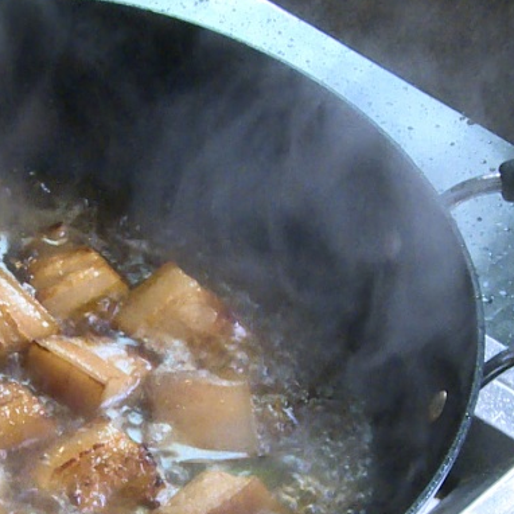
Can you estimate how wide the braised pork at [100, 470] actually is? (in cm) -> 4.0 cm
